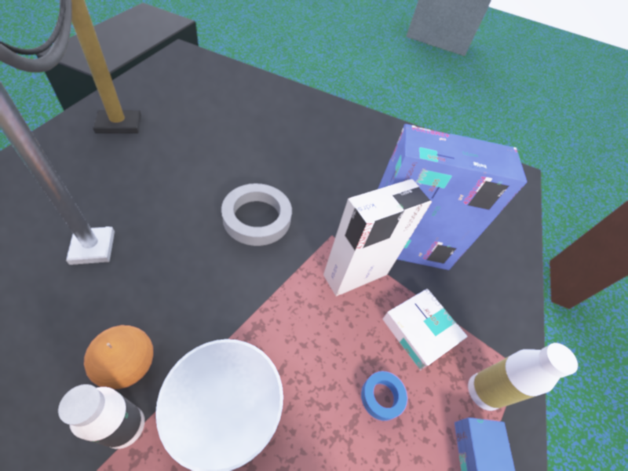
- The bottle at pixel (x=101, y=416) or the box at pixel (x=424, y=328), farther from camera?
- The box.
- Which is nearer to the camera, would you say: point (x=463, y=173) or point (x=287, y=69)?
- Point (x=463, y=173).
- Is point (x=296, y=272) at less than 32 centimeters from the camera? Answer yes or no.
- No.
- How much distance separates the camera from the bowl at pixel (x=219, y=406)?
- 40.6 centimeters.
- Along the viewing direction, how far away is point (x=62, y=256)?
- 49.3 centimeters.
